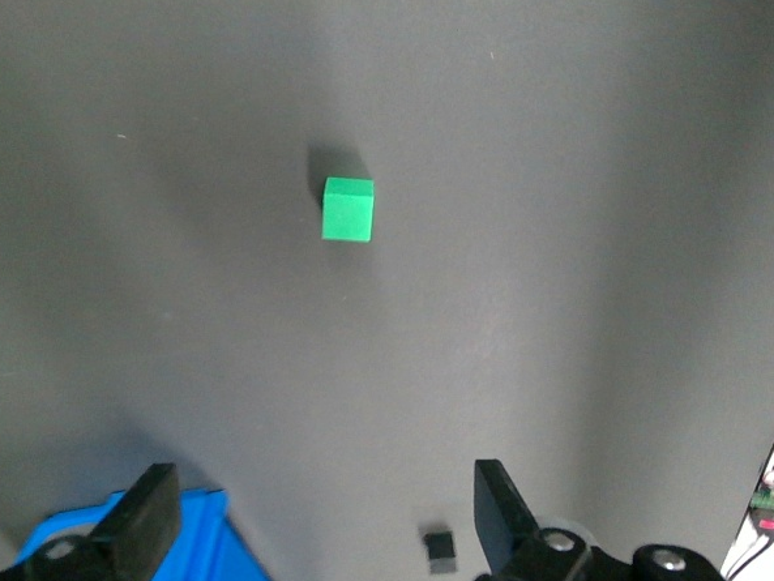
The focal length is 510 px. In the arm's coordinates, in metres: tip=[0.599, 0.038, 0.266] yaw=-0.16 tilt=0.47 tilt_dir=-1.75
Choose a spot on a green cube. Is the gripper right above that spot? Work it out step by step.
Green cube: at (349, 196)
Spot straight below the gripper: (347, 213)
Error right in the picture ≈ 0.001 m
Error up in the picture ≈ 0.012 m
Picture right, in the arm's axes = (cos(yaw), sin(yaw)) = (cos(-0.16), sin(-0.16)) = (0.987, -0.159)
Picture up, in the arm's axes = (-sin(yaw), cos(yaw)) = (0.159, 0.987)
Move = error right * picture right + error up * picture up = 0.001 * (0.987, -0.159) + 0.012 * (0.159, 0.987) = (0.003, 0.012) m
Goal = tip + move = (0.599, 0.038) + (0.003, 0.012) = (0.602, 0.050) m
Distance to move = sqrt(0.003^2 + 0.012^2) = 0.012 m
Lined up (within 0.02 m)? 0.012 < 0.02, so yes
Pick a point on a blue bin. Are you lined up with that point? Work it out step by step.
Blue bin: at (209, 572)
Spot straight below the gripper: (347, 213)
Error right in the picture ≈ -0.147 m
Error up in the picture ≈ -0.356 m
Picture right, in the arm's axes = (cos(yaw), sin(yaw)) = (cos(-0.16), sin(-0.16)) = (0.987, -0.159)
Picture up, in the arm's axes = (-sin(yaw), cos(yaw)) = (0.159, 0.987)
Move = error right * picture right + error up * picture up = -0.147 * (0.987, -0.159) + (-0.356) * (0.159, 0.987) = (-0.202, -0.328) m
Goal = tip + move = (0.599, 0.038) + (-0.202, -0.328) = (0.397, -0.290) m
Distance to move = sqrt((-0.202)^2 + (-0.328)^2) = 0.385 m
Lined up (within 0.02 m)? 0.385 >= 0.02, so no
